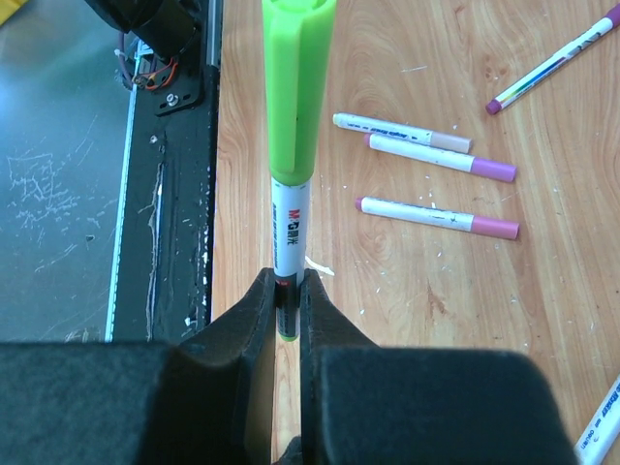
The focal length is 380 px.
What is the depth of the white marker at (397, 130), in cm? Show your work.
Physical size ~ 12.3 cm
Endpoints: (333, 117), (470, 146)
Apparent size = sqrt((470 - 333)**2 + (146 - 117)**2) = 140 px
Distance = focal length * physical size / apparent size = 380 * 12.3 / 140 = 33.4 cm
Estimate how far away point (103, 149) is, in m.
0.481
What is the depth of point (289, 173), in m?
0.086
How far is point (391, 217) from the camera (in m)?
0.307
